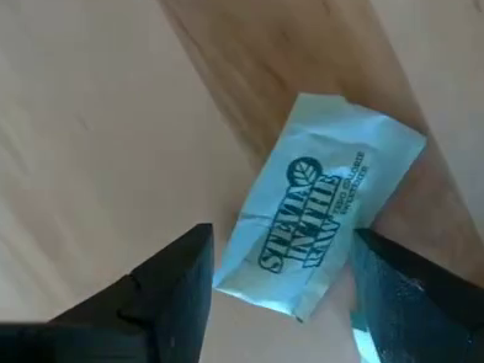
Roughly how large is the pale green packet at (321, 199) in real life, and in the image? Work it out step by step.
True size: about 6.0 cm
Opposite edges: (267, 306), (366, 110)
Size in the image = sqrt((366 - 267)^2 + (306 - 110)^2) = 220 px
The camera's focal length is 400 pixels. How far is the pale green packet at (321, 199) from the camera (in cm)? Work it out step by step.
Depth = focal length * true size / size in the image = 400 * 6.0 / 220 = 10.9 cm
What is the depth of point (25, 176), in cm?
11.5
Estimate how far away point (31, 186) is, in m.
0.116
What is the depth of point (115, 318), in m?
0.059
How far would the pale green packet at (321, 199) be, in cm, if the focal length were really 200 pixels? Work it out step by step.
Depth = focal length * true size / size in the image = 200 * 6.0 / 220 = 5.5 cm
